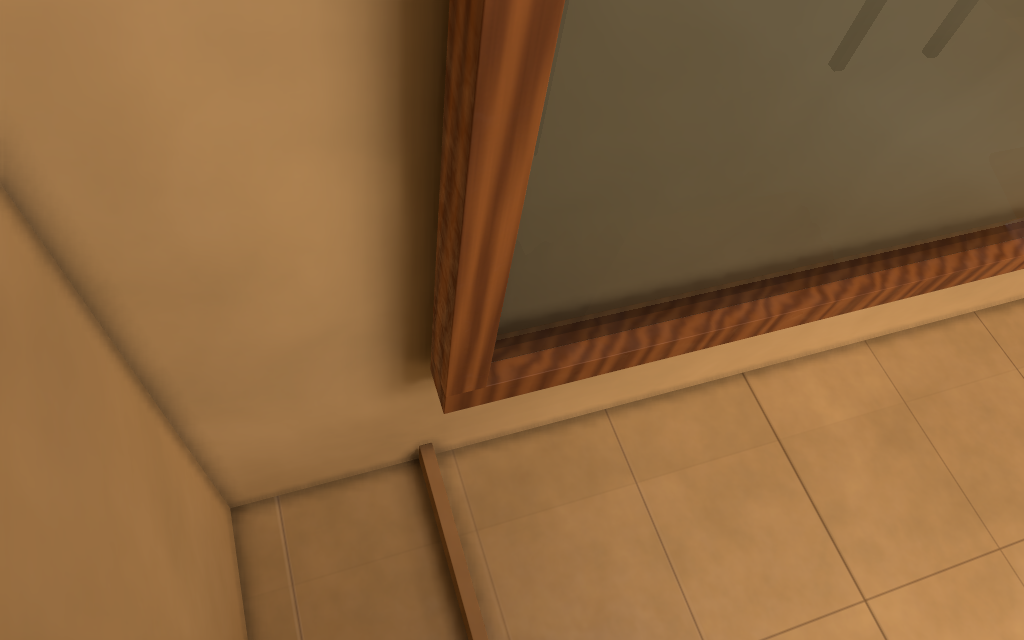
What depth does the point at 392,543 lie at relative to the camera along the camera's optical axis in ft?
5.095

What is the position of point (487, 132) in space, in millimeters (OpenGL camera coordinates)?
(-23, 177, -673)

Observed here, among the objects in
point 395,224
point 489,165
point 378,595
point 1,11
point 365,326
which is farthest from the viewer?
point 378,595

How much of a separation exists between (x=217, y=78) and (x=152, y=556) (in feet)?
1.992

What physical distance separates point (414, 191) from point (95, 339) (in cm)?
42.8

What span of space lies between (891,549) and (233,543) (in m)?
1.496

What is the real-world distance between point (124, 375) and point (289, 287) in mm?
252

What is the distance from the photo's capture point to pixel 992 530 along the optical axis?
5.715 ft

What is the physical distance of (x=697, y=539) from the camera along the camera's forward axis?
1640 millimetres

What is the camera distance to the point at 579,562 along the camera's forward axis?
5.185ft

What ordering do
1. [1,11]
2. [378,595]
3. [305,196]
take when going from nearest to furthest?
[1,11], [305,196], [378,595]

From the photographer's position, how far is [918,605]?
1622 millimetres

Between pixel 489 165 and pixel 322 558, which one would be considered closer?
pixel 489 165

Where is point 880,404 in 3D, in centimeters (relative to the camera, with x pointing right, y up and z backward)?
(98.0, -22.5, -189.4)

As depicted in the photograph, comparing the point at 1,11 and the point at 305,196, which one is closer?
the point at 1,11

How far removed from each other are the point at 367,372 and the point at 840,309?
91.5cm

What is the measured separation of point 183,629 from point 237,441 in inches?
15.01

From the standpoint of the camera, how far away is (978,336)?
2056mm

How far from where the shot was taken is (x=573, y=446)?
5.656ft

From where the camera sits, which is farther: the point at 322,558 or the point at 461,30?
the point at 322,558

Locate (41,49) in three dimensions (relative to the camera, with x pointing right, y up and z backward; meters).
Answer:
(-0.387, 0.222, -0.585)

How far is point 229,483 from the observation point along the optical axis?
1438 mm

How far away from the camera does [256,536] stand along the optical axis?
1526mm
